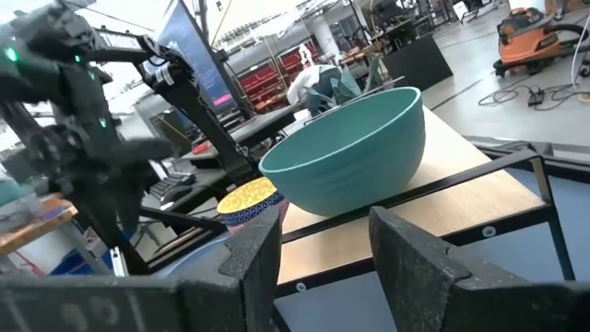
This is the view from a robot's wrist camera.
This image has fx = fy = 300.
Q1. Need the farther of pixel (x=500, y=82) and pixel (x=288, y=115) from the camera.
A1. Pixel (x=500, y=82)

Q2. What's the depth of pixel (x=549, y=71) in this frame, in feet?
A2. Approx. 10.9 feet

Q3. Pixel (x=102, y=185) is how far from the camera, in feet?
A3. Approx. 1.2 feet

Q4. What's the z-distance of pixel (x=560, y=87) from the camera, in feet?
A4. Approx. 9.5 feet

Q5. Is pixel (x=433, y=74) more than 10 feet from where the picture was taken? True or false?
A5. True

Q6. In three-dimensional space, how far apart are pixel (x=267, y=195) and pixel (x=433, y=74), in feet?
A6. Approx. 17.3 feet

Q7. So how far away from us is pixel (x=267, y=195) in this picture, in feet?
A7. Approx. 1.6 feet

